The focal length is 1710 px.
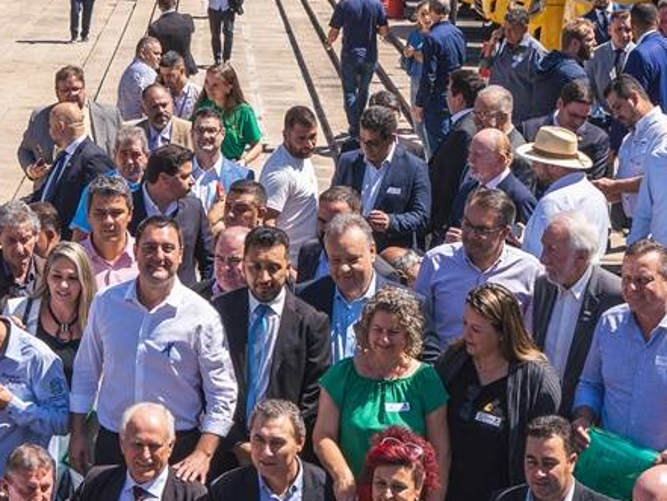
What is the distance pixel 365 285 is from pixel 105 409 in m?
1.24

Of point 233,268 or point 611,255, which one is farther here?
point 611,255

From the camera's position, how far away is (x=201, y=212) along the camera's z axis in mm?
9012

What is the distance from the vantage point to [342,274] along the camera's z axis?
23.8 feet

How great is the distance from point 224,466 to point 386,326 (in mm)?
1310

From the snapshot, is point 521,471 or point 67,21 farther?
point 67,21

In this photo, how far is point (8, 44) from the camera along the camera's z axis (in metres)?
26.8

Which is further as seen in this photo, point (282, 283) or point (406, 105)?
point (406, 105)

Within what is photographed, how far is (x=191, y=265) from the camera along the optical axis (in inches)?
353

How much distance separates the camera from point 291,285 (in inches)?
290

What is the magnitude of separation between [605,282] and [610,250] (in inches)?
250

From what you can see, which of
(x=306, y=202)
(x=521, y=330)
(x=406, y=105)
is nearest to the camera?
(x=521, y=330)

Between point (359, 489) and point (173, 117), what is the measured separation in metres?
5.62

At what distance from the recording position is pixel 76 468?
6.96 m

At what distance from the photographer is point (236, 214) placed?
8.22 metres

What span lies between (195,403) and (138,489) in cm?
92

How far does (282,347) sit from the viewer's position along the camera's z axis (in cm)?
692

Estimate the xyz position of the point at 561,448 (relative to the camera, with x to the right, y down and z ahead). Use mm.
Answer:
(747, 649, 5705)

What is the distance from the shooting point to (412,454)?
18.3ft

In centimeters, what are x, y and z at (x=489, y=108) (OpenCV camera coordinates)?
(83, -76, 922)

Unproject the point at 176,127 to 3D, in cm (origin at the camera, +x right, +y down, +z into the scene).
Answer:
(-97, -75, 1046)

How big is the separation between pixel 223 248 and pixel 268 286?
19.6 inches

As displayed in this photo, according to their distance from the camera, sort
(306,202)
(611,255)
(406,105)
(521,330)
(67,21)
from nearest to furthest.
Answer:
(521,330) < (306,202) < (611,255) < (406,105) < (67,21)
